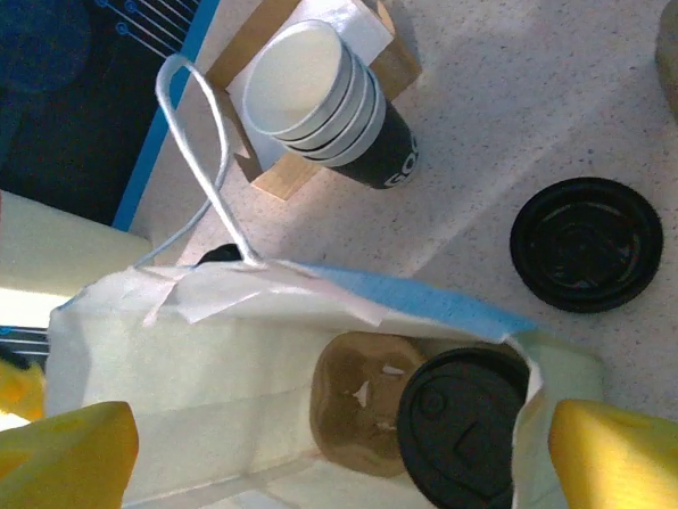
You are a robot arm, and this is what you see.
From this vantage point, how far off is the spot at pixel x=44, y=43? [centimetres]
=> about 61.9 centimetres
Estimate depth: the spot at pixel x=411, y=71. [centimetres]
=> about 44.4 centimetres
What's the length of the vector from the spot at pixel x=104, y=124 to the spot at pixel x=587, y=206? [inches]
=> about 27.5 inches
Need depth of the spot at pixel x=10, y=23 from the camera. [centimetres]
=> about 58.6 centimetres
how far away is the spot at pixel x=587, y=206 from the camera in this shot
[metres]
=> about 0.312 metres
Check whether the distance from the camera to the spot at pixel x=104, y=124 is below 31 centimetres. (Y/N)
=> N
